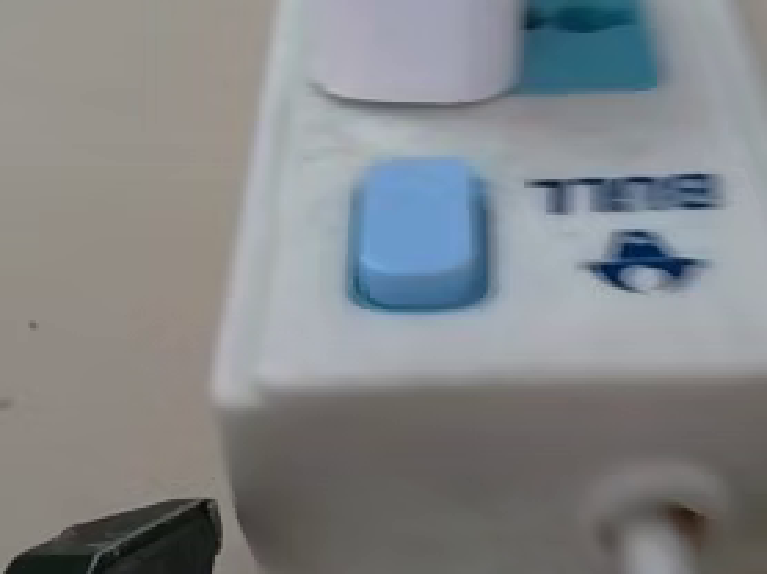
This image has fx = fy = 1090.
Prompt: Compared with the power strip, is the switch on the right or the left in the picture?
A: left
B: right
Response: A

Prompt: Considering only the image's vertical axis, to reach the power strip, which way does the switch need to move?
A: up
B: down
Response: B

